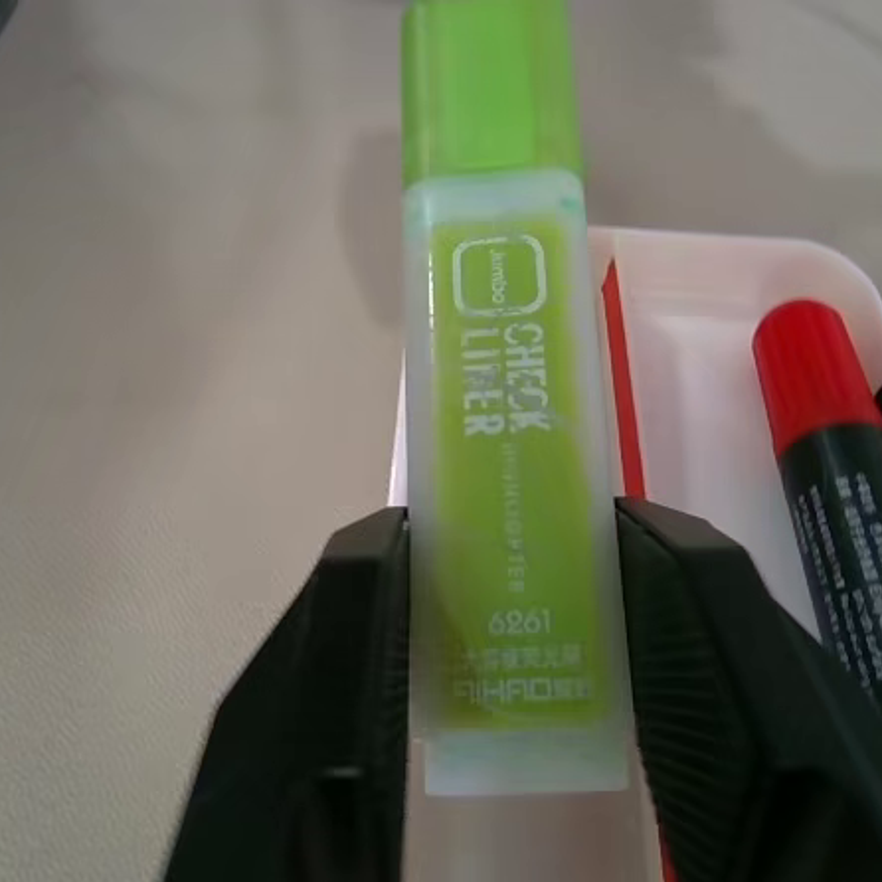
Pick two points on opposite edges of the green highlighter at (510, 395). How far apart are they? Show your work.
Physical span ≈ 2.4 cm
Opposite edges: (413, 399), (600, 393)
Span in pixels = √((600 − 413)² + (399 − 393)²) = 187 px
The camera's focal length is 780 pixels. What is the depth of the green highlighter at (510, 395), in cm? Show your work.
Distance from the camera = focal length × physical span ÷ span in pixels = 780 × 2.4 ÷ 187 = 10.0 cm
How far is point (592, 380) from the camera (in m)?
0.099
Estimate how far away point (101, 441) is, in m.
0.146
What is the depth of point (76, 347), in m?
0.158
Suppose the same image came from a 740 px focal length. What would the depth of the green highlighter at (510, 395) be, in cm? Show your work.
Distance from the camera = focal length × physical span ÷ span in pixels = 740 × 2.4 ÷ 187 = 9.5 cm
